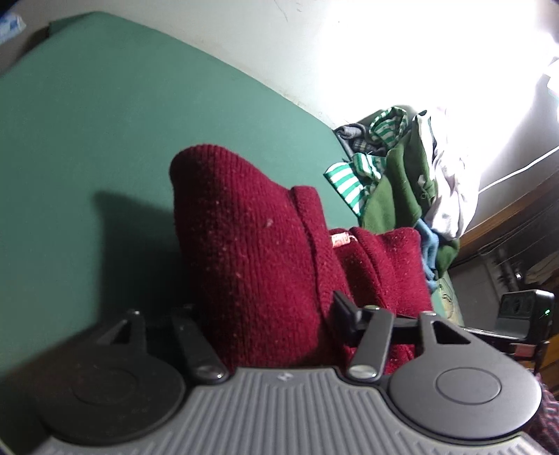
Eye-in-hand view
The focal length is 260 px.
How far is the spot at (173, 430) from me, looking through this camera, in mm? 40 millimeters or so.
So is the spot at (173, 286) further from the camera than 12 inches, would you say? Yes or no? no
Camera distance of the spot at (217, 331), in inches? 3.9 inches from the camera.
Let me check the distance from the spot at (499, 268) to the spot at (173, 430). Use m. Looks like 2.677 meters.
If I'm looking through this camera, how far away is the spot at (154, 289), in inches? 5.3 inches or so.
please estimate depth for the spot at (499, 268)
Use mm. Close to 1826 millimeters.
